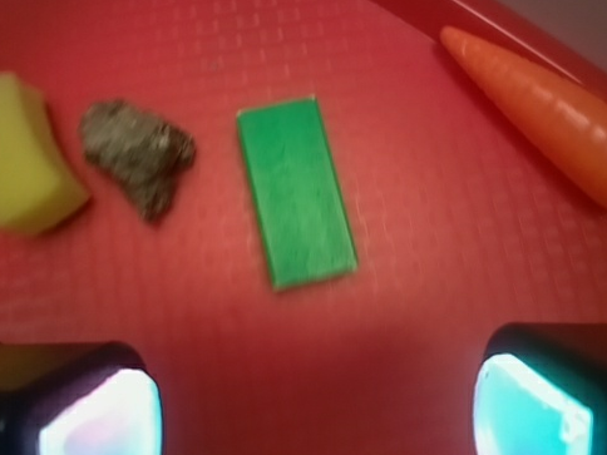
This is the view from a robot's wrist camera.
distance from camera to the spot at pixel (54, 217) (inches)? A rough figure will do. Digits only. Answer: 6
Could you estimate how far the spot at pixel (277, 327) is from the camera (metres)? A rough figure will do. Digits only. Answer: 0.15
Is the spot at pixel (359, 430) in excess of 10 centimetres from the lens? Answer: yep
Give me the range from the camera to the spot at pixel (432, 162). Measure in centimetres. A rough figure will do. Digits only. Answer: 16
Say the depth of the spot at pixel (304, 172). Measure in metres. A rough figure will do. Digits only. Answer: 0.15
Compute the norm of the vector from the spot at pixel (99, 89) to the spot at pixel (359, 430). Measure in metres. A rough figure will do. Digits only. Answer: 0.17
